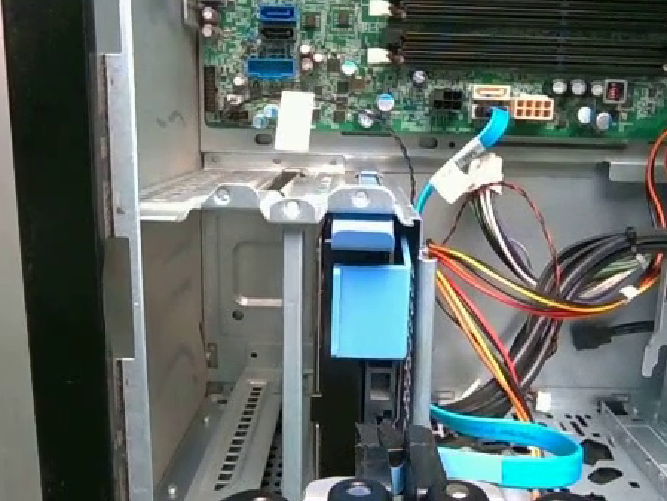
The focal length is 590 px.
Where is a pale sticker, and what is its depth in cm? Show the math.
Position in the image: (293, 125)
Endpoints: (291, 150), (298, 91)
Size in the image = sqrt((298 - 291)^2 + (150 - 91)^2) = 59 px
Physical size ≈ 2.4 cm
Distance from the camera = focal length * physical size / size in the image = 590 * 2.4 / 59 = 24.0 cm
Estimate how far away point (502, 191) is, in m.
0.309
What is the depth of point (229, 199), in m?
0.154
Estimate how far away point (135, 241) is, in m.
0.147
